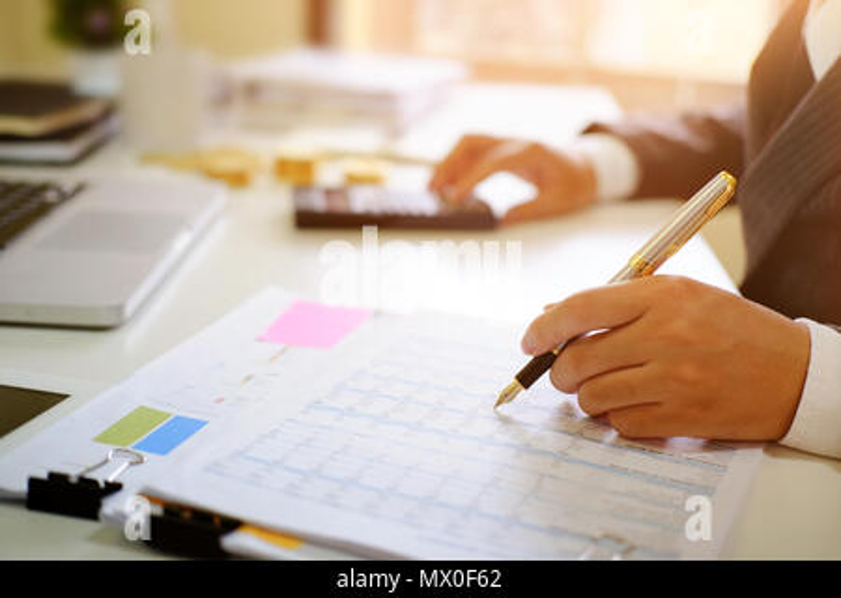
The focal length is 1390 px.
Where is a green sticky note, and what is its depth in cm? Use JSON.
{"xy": [133, 427], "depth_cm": 57.4}
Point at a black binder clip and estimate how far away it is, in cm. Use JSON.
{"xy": [79, 488], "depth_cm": 52.0}
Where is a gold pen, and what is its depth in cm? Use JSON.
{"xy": [643, 264], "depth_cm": 61.2}
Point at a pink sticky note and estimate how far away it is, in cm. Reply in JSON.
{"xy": [314, 326], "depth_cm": 68.1}
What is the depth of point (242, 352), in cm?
64.9
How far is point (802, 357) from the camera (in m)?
0.59
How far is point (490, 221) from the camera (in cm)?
84.4
